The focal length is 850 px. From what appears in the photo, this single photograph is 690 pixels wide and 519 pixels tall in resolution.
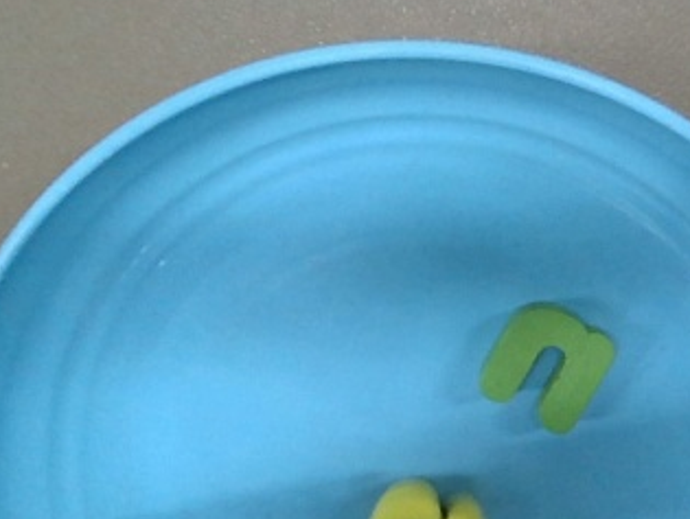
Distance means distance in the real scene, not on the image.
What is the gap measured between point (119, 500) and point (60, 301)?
0.05 m

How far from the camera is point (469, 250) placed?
7.09 inches

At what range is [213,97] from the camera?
16.6 centimetres

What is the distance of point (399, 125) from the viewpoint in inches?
6.81

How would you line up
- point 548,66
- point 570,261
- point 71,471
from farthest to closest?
point 71,471 > point 570,261 > point 548,66

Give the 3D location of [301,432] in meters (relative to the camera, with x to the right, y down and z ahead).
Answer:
(-0.009, 0.039, 0.194)

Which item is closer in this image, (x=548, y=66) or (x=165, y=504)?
(x=548, y=66)

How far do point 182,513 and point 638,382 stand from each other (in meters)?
0.11

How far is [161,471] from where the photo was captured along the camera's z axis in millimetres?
201

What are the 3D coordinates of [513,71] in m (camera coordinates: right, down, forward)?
(0.032, -0.036, 0.157)

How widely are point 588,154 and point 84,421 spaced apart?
0.406 feet

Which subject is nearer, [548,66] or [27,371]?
[548,66]

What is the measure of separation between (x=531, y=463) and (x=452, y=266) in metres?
0.05

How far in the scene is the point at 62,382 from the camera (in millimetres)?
194

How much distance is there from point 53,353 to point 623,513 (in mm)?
129

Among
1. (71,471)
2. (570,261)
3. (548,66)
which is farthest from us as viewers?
(71,471)

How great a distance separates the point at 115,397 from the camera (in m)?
0.20

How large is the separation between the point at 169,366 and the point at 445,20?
0.10 m

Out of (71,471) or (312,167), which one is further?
(71,471)

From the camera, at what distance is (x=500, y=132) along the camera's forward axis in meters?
0.17

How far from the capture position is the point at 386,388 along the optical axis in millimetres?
189

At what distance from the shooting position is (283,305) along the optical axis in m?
0.19

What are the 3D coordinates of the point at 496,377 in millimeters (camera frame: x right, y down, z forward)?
(33, 25, 180)
